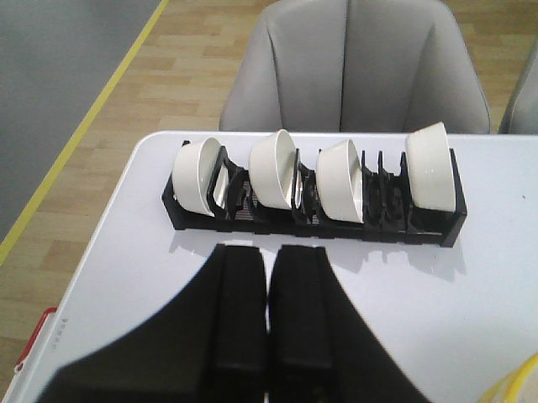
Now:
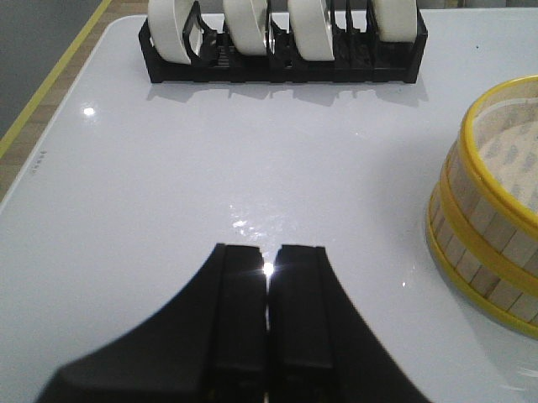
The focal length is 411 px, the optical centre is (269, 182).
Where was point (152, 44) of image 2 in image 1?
[175, 199]
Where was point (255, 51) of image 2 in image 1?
[278, 205]
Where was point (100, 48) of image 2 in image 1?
[128, 175]
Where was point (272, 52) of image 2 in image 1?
[298, 204]
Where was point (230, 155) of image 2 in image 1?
hidden
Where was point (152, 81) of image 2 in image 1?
[175, 228]
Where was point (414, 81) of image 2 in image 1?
[451, 246]
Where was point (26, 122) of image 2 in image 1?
[65, 167]
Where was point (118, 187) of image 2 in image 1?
hidden
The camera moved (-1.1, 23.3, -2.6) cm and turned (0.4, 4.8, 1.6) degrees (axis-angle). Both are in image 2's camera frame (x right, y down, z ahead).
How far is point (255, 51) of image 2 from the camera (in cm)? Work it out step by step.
Match in image 1: (278, 205)
Lens distortion: small
Without the rotation = (278, 205) rotated by (-0.4, -4.8, -1.6) degrees = (244, 208)
Parallax in y = 208 - 51 = 157 px
Pixels from centre = 208 - 182 = 26 px
Depth = (focal length · move down - pixels from centre · move ahead) / parallax = (411 · 23.3 - 26 · (-2.6)) / 157 = (9576.3 - (-67.6)) / 157 = 9643.9 / 157 = 61.4 cm
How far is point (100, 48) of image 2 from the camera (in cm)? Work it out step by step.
Match in image 1: (128, 175)
Lens distortion: small
Without the rotation = (128, 175) rotated by (-0.4, -4.8, -1.6) degrees = (88, 182)
Parallax in y = 182 - 48 = 134 px
Pixels from centre = 182 - 182 = 0 px
Depth = (focal length · move down - pixels from centre · move ahead) / parallax = (411 · 23.3 - 0 · (-2.6)) / 134 = (9576.3 - 0) / 134 = 9576.3 / 134 = 71.5 cm
